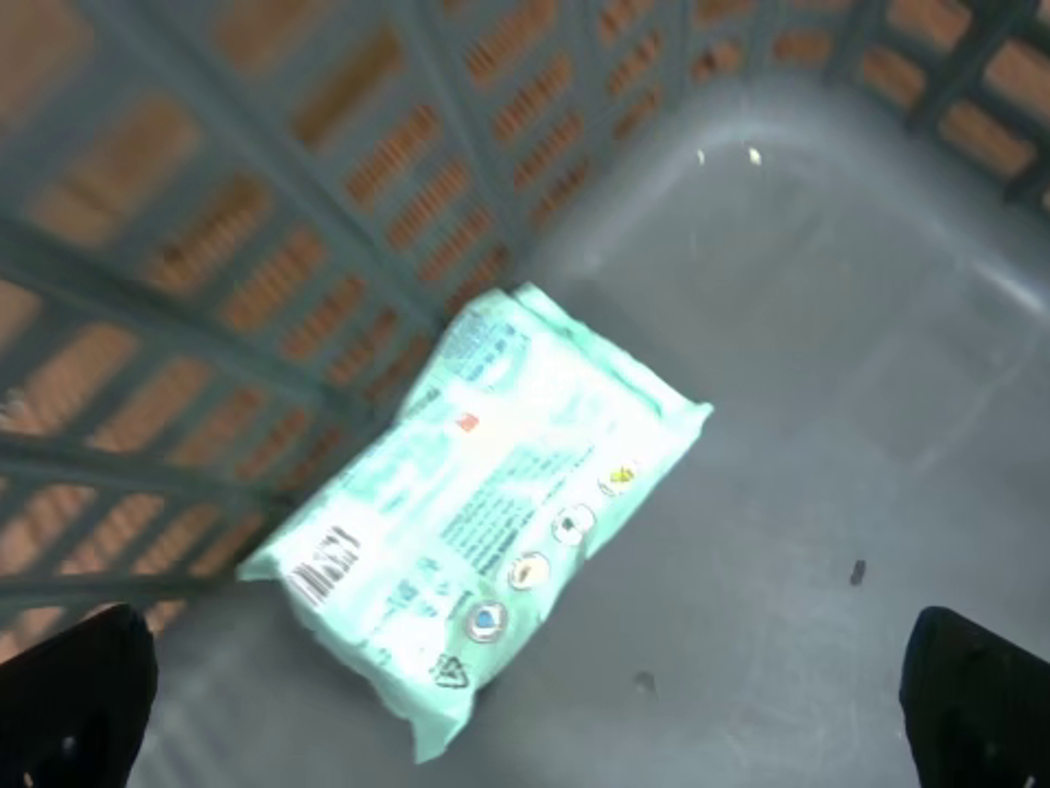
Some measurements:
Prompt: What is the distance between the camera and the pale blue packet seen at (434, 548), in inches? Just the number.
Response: 8.3

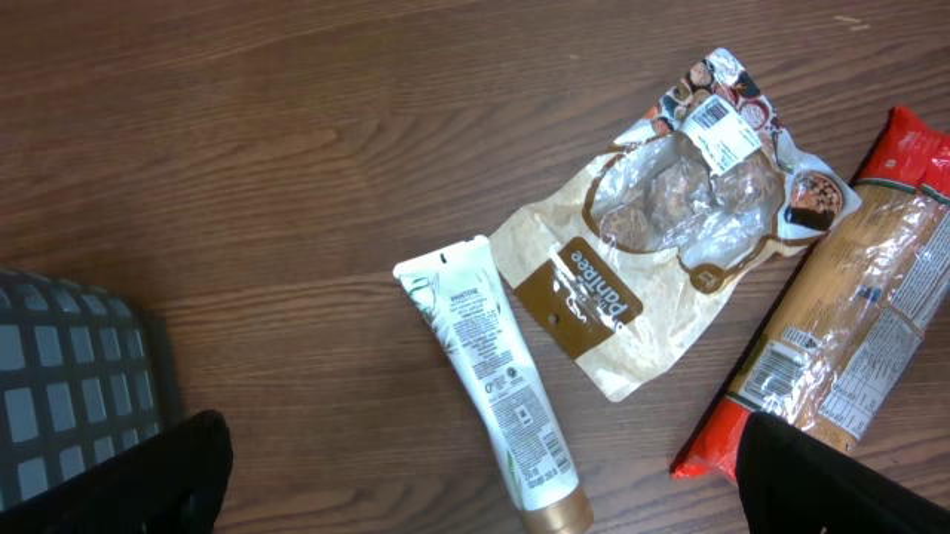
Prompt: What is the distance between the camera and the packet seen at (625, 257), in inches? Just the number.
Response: 13.2

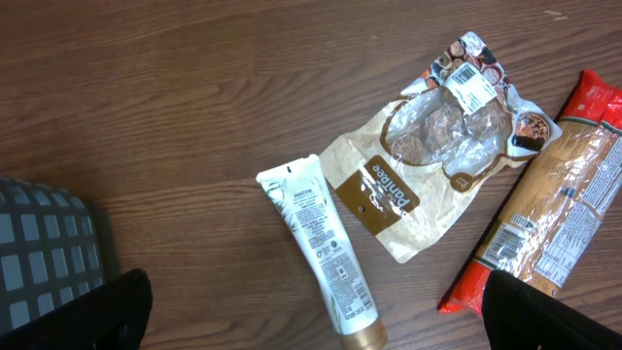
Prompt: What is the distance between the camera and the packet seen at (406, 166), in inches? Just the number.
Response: 13.2

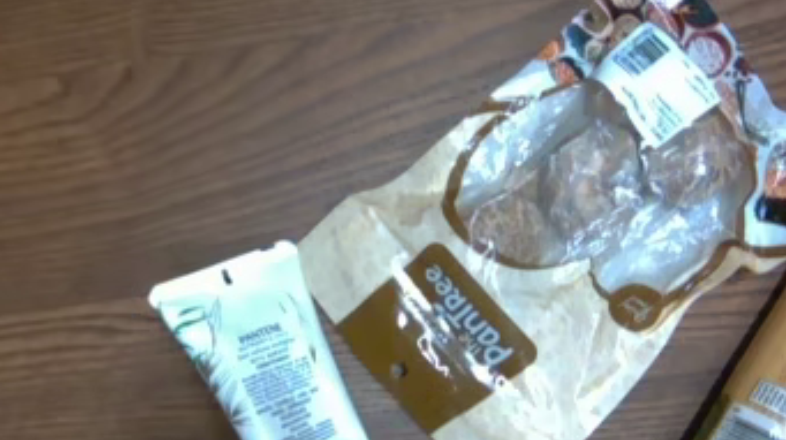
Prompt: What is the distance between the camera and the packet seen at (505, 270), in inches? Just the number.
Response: 13.2

